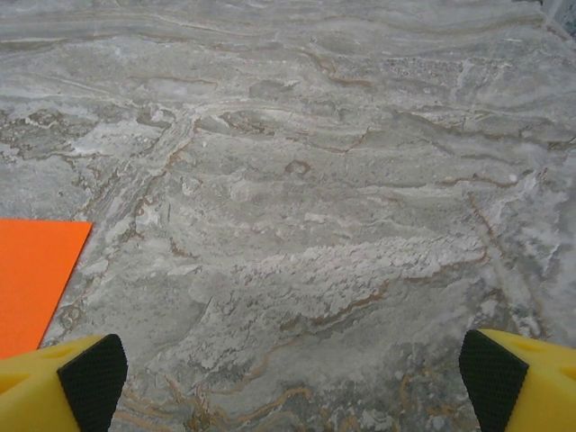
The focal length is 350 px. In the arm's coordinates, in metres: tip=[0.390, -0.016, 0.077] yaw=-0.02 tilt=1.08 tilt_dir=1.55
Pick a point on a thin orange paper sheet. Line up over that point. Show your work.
Thin orange paper sheet: at (39, 249)
Spot straight below the gripper: (294, 392)
Gap right in the picture ≈ -0.129 m
Gap up in the picture ≈ 0.067 m
Picture right, in the arm's axes = (cos(yaw), sin(yaw)) = (cos(-0.02), sin(-0.02)) = (1.000, -0.020)
Picture up, in the arm's axes = (-sin(yaw), cos(yaw)) = (0.020, 1.000)
Move = gap right × picture right + gap up × picture up = -0.129 × (1.000, -0.020) + 0.067 × (0.020, 1.000) = (-0.128, 0.070) m
Goal = tip + move = (0.390, -0.016) + (-0.128, 0.070) = (0.262, 0.054) m
Distance to move = √((-0.128)² + 0.070²) = 0.146 m
Lined up before the move (within 0.02 m)? 0.146 ≥ 0.02, so no
